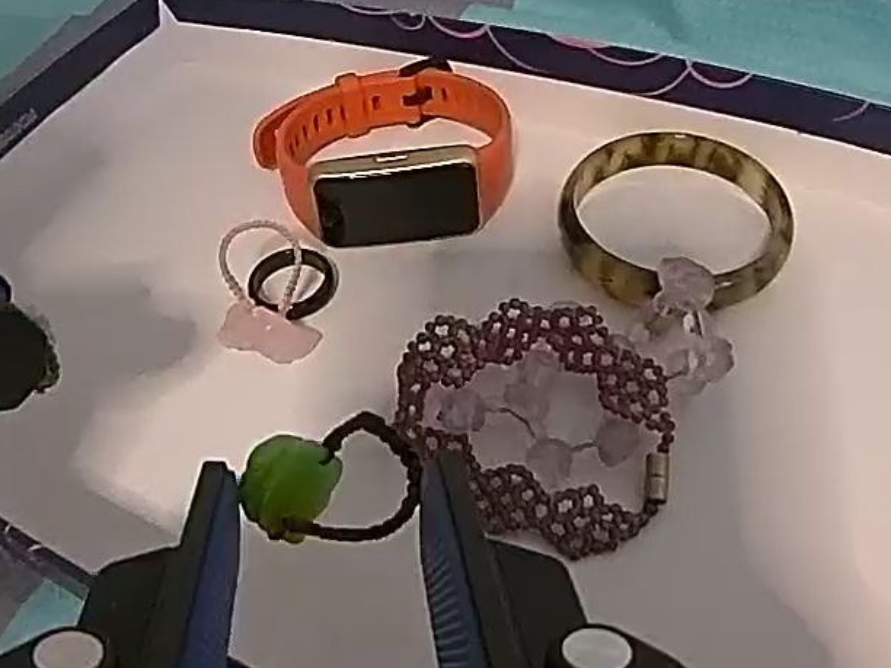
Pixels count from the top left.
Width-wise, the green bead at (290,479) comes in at 0.5 inches.
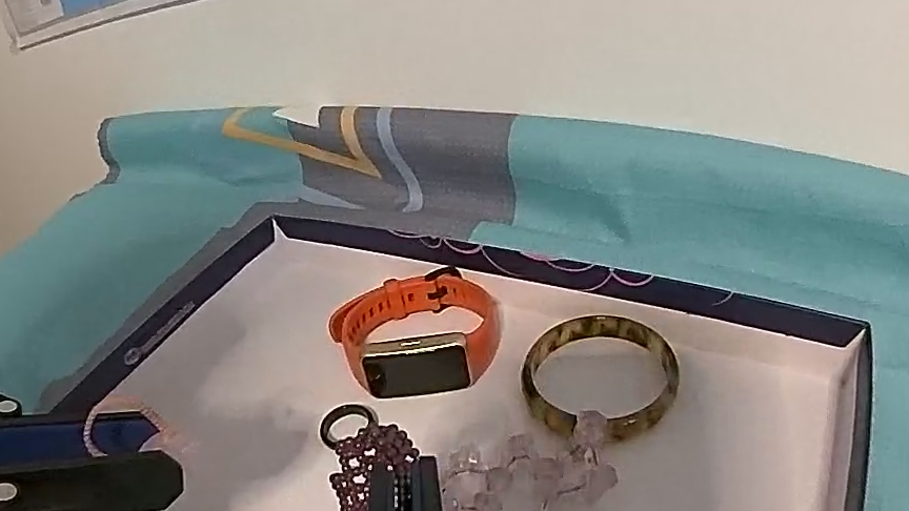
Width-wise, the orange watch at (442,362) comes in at 2.5 inches.
